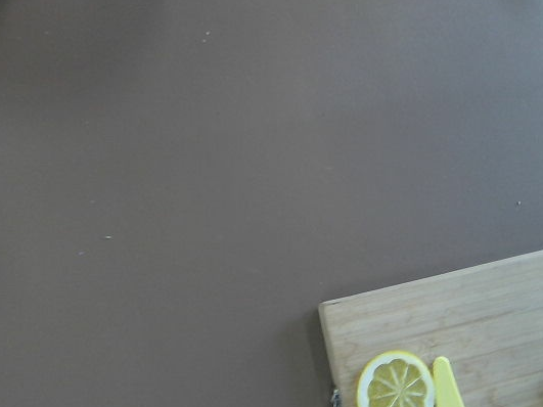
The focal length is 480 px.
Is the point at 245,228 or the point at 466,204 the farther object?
the point at 466,204

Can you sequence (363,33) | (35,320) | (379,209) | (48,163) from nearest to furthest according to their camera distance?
(35,320)
(48,163)
(379,209)
(363,33)

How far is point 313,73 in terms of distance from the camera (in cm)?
40.5

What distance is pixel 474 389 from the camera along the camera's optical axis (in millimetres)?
353

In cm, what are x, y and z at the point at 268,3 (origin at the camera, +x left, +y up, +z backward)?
(0.3, 17.1, -41.4)

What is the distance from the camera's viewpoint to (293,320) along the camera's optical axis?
35.7 centimetres

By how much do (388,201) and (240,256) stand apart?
0.13 m

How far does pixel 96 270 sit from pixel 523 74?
15.70 inches

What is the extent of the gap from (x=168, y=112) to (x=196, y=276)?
13.2 centimetres

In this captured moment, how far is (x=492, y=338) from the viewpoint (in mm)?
364

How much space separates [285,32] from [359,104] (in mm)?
88

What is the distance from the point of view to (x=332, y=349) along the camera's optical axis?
1.126ft

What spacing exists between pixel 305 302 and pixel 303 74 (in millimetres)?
188

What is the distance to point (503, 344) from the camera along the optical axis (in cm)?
36.5

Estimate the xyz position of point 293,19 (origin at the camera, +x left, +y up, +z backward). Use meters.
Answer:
(-0.019, 0.157, -0.414)

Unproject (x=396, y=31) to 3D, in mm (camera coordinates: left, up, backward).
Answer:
(-109, 151, -426)

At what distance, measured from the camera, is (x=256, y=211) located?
0.37 m

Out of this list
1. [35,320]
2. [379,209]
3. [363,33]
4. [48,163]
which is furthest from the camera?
[363,33]

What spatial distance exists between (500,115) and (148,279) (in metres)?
0.33

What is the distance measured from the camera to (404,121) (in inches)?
16.04

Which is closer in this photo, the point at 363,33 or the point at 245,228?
the point at 245,228

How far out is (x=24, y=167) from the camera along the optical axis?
13.88 inches

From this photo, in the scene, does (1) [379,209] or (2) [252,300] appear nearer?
(2) [252,300]
